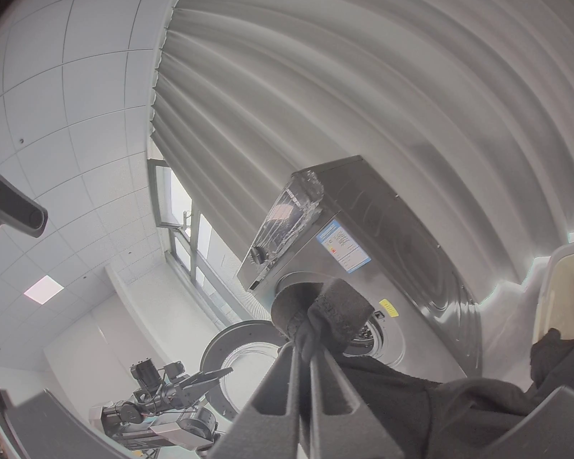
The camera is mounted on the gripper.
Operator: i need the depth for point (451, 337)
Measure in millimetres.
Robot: 303 mm
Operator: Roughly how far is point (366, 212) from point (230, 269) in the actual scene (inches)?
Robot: 96.8 in
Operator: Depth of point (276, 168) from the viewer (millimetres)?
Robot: 983 mm
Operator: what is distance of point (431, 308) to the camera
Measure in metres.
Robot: 0.326 m
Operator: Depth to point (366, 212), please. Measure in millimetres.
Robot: 411 mm
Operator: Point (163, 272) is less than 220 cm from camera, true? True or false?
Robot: False
